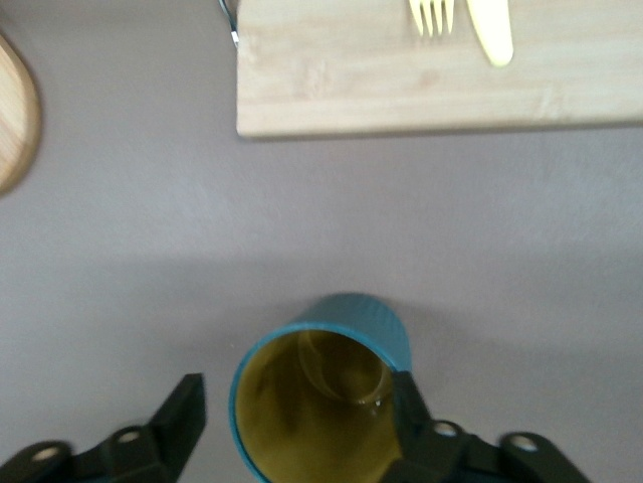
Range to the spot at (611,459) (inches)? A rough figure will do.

9 in

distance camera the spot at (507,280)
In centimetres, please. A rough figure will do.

23 cm

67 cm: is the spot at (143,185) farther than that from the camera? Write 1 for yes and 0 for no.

0

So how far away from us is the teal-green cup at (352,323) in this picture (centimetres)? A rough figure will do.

17 cm

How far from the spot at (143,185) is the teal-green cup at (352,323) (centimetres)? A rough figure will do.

20 cm

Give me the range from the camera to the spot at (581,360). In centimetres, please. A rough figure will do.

23 cm

